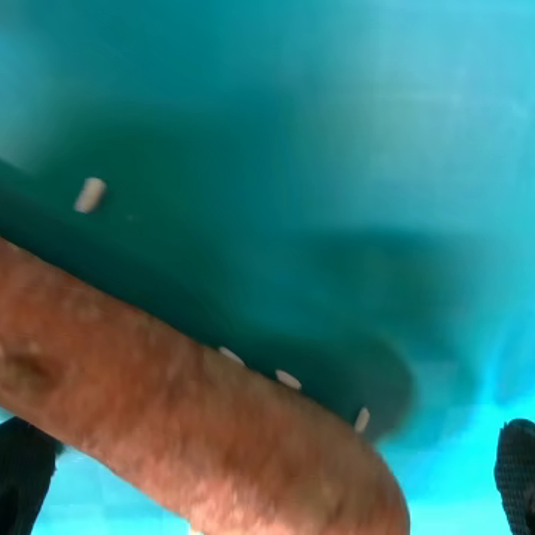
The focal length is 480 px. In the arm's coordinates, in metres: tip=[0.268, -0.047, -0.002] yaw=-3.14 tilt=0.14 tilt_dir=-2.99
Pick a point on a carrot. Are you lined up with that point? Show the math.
Carrot: at (217, 439)
Going straight down, the gripper lands at: (271, 439)
Error right in the image ≈ -0.011 m
Error up in the image ≈ 0.012 m
Image right, in the arm's axes = (cos(yaw), sin(yaw)) = (cos(-3.14), sin(-3.14)) = (-1.000, -0.002)
Image up, in the arm's axes = (-sin(yaw), cos(yaw)) = (0.002, -1.000)
Move = error right × image right + error up × image up = -0.011 × (-1.000, -0.002) + 0.012 × (0.002, -1.000) = (0.011, -0.012) m
New position = tip + move = (0.268, -0.047) + (0.011, -0.012) = (0.279, -0.059) m
Length of the move = √(0.011² + (-0.012)²) = 0.016 m
Lined up (within 0.02 m)? 0.016 < 0.02, so yes
